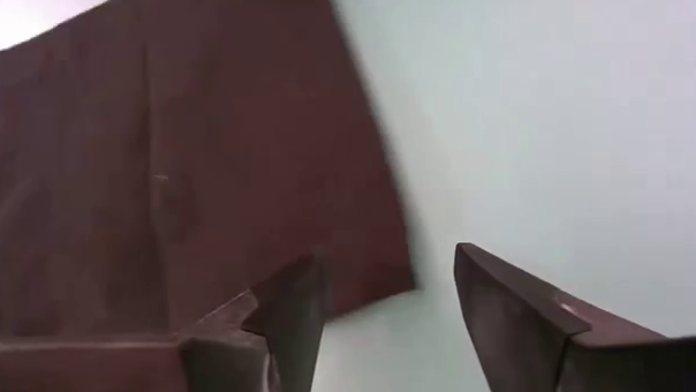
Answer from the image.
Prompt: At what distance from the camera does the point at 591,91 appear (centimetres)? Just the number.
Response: 15.2

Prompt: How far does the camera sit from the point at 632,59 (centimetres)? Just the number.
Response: 15.2

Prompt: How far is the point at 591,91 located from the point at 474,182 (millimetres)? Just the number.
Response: 62

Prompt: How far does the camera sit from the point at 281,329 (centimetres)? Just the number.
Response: 6.5

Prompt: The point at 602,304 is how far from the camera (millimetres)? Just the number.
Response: 127

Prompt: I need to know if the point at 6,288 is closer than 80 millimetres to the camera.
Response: No.

